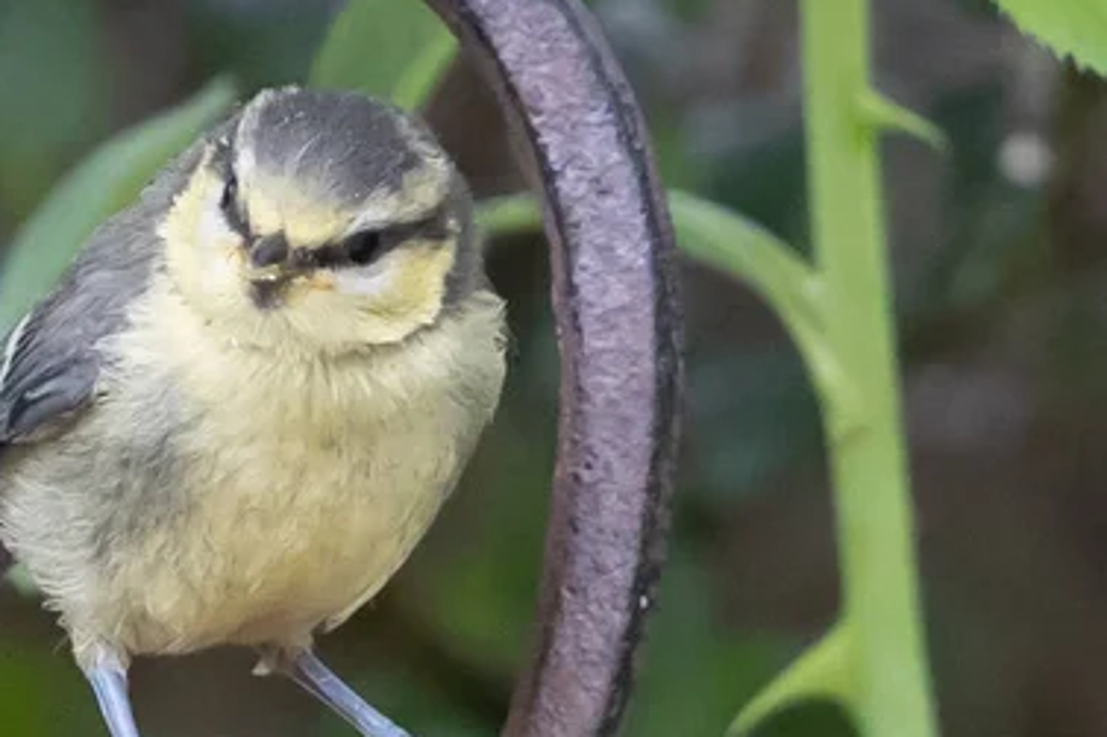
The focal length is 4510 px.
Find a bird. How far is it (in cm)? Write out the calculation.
Location: (227, 421)
Edge pixels: (80, 667), (421, 121)
Size in the image = √((421 - 80)² + (667 - 121)²) = 644 px
Physical size ≈ 6.1 cm
Distance from the camera = focal length × physical size / size in the image = 4510 × 6.1 / 644 = 42.7 cm
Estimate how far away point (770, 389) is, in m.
0.602
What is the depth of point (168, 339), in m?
0.430
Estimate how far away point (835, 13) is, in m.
0.437
